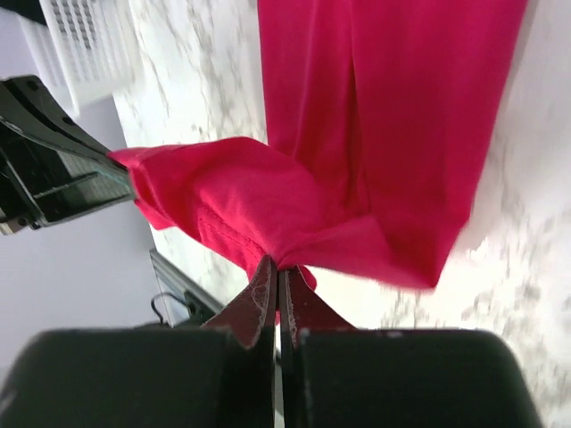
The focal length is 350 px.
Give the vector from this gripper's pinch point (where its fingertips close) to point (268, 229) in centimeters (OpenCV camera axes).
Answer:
(-0.5, -1.4, 0.1)

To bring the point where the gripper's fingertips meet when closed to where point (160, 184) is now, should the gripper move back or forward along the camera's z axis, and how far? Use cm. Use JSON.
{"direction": "forward", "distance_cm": 4.0}

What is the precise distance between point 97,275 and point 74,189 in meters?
0.68

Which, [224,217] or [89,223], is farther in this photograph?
[89,223]

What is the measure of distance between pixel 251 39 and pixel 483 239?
256 mm

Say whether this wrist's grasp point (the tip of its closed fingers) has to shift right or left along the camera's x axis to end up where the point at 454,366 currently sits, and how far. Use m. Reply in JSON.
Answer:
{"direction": "right", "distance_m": 0.017}

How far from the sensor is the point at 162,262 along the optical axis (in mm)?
831

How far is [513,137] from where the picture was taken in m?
0.18

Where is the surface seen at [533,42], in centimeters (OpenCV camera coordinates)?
(11.8, -8.2, 16.4)

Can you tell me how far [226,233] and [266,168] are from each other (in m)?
0.05

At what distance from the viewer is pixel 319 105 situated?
0.26 meters

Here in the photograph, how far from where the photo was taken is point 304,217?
167 millimetres

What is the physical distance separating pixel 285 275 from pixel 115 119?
77.9cm

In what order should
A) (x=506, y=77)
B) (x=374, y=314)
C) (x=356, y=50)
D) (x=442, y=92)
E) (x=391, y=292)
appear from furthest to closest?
1. (x=374, y=314)
2. (x=391, y=292)
3. (x=356, y=50)
4. (x=442, y=92)
5. (x=506, y=77)

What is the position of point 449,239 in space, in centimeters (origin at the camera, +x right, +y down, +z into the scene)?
(10.6, 1.6, 22.4)

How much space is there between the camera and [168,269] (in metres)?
0.81

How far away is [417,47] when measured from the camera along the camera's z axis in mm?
195

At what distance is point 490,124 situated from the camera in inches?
7.24

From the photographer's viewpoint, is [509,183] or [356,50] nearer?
[509,183]

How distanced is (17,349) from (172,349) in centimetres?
96.3

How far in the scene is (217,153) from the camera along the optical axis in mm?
197

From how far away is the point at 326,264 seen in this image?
0.15m

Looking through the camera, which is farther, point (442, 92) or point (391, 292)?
point (391, 292)

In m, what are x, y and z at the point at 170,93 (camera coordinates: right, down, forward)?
(-0.159, -0.171, 0.487)

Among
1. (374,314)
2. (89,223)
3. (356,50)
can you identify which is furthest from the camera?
(89,223)

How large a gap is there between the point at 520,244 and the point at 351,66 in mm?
151

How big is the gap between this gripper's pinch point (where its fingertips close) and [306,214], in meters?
0.03
